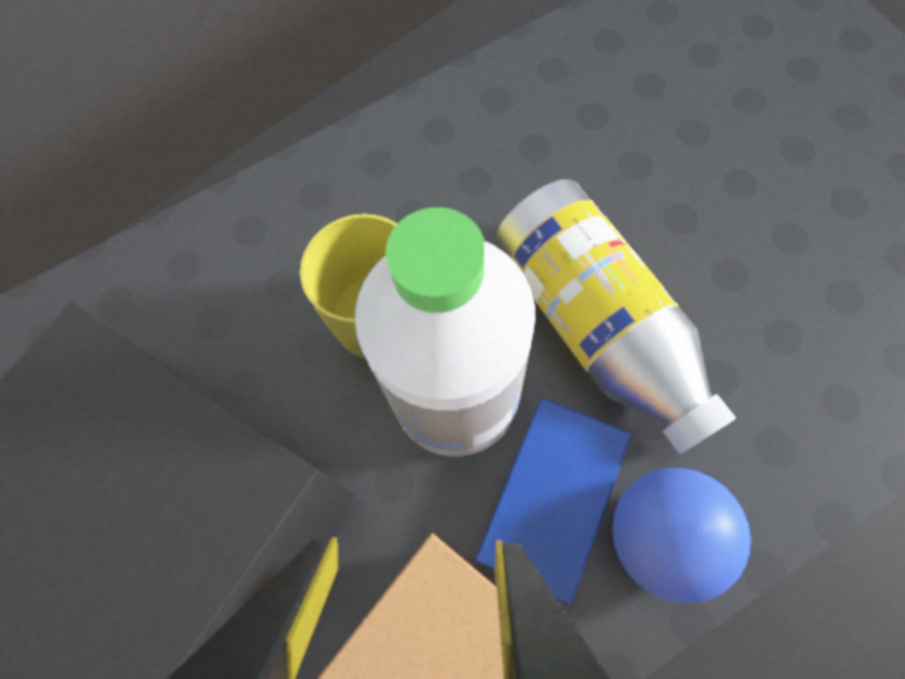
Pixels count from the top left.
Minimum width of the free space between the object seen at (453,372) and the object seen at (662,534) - 6.2 centimeters
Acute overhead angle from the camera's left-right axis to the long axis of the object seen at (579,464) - 66°
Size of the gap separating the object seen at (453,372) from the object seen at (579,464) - 0.9 centimeters
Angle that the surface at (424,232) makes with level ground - 0°
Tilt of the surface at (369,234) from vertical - 1°
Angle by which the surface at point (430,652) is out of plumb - 90°
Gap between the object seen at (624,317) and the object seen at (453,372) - 2.5 centimeters
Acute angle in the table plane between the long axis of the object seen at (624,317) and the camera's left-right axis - 58°
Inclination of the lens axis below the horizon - 69°
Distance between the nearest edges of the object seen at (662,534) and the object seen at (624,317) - 0.8 centimeters
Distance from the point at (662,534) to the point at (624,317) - 9.5 centimeters
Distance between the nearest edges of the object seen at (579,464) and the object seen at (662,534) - 0.5 centimeters
